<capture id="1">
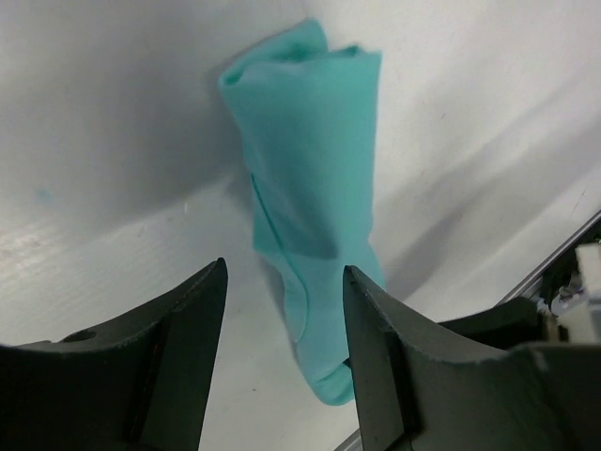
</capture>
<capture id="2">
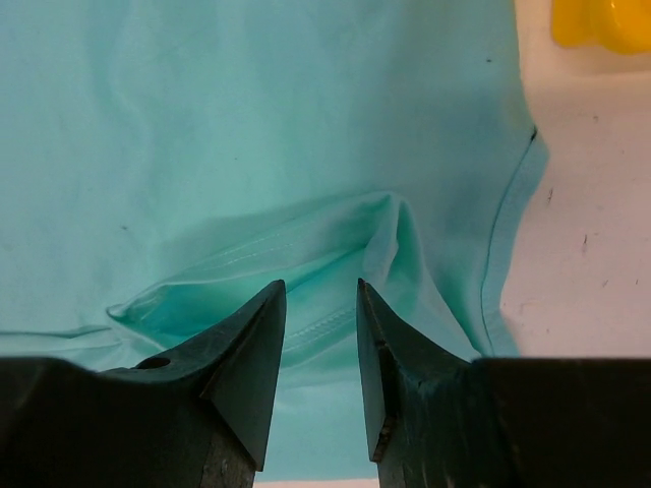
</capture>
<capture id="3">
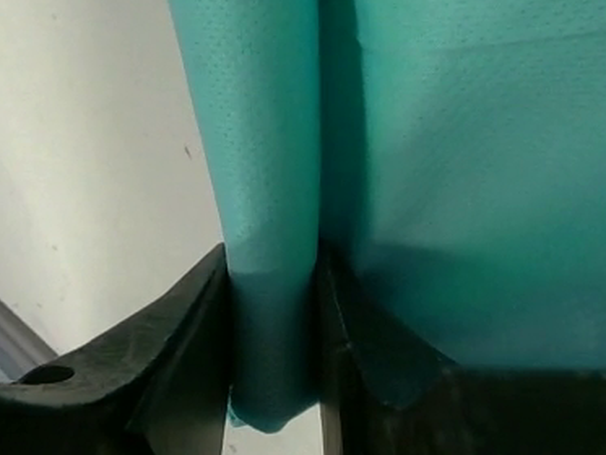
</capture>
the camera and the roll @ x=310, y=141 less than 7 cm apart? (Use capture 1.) no
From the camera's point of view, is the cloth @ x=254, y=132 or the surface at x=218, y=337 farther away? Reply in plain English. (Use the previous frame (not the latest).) That would be the cloth @ x=254, y=132.
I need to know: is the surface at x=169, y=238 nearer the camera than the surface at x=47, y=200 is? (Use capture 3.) yes
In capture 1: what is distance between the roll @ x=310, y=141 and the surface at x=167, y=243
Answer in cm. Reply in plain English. About 9 cm apart.
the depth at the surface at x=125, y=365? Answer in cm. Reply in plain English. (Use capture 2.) 22 cm, roughly.
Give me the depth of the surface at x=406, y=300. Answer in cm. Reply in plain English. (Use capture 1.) 33 cm, roughly.
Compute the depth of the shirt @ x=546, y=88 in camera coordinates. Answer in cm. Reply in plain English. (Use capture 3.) The camera is 9 cm from the shirt @ x=546, y=88.
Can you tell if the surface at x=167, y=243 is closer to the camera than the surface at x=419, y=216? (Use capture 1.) yes
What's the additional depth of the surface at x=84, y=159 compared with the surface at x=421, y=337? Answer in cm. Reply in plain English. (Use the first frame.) The surface at x=84, y=159 is farther by 7 cm.
